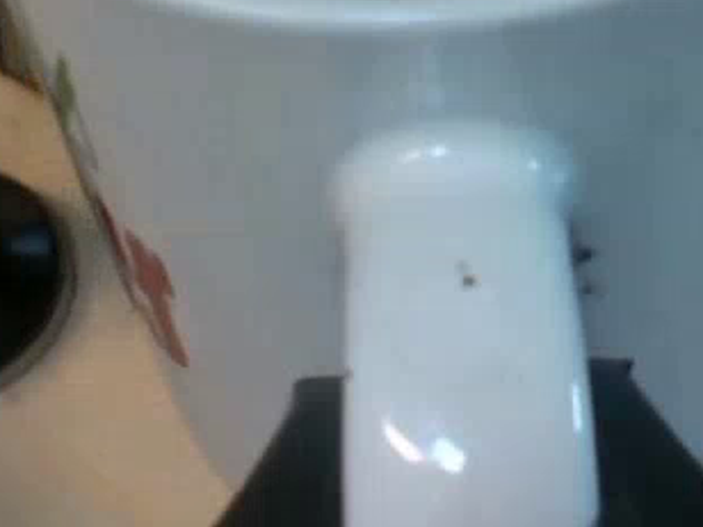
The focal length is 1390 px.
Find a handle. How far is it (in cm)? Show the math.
Location: (469, 423)
Endpoints: (346, 403), (588, 396)
Span in the image = √((588 − 346)² + (403 − 396)²) = 242 px
Physical span ≈ 1.5 cm
Distance = focal length × physical span / span in the image = 1390 × 1.5 / 242 = 8.6 cm
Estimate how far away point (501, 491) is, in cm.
8.4
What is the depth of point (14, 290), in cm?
27.7
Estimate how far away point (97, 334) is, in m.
0.286
